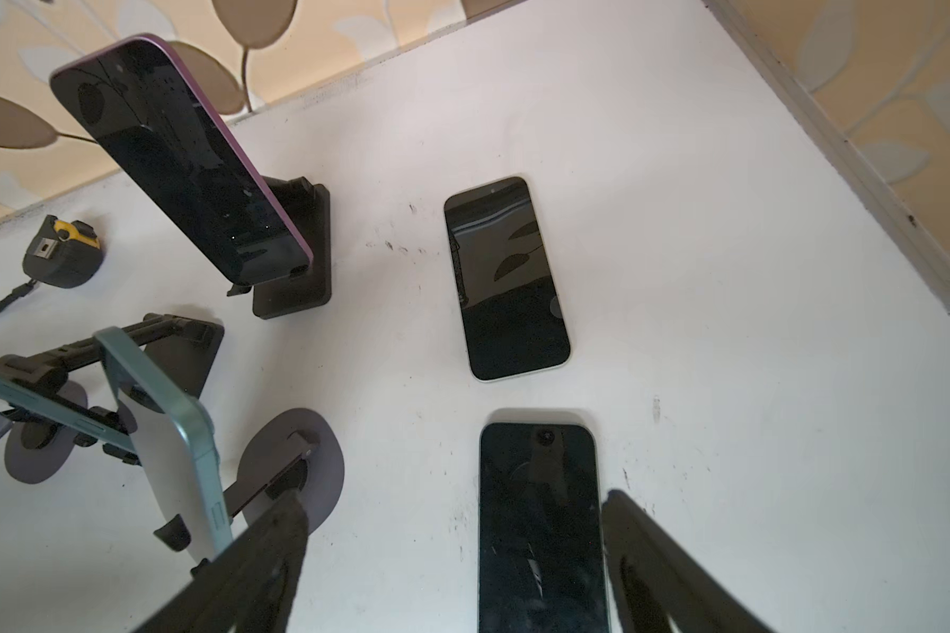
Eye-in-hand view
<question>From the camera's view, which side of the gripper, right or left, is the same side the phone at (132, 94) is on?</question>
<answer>left</answer>
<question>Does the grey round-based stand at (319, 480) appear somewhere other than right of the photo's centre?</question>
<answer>yes</answer>
